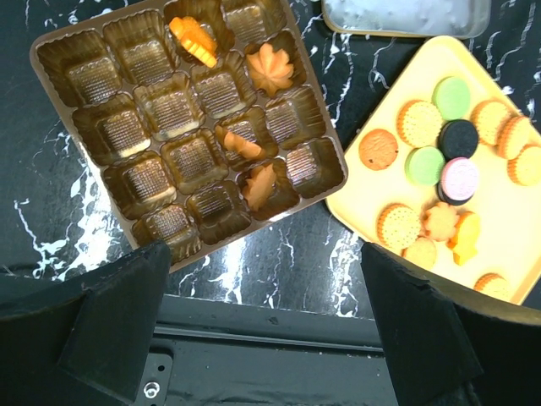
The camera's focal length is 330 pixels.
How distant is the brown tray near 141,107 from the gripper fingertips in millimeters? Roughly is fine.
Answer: 167
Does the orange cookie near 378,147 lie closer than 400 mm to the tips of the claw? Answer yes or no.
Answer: yes
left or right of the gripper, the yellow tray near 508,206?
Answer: right
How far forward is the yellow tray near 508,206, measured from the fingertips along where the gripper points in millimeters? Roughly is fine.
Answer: 173
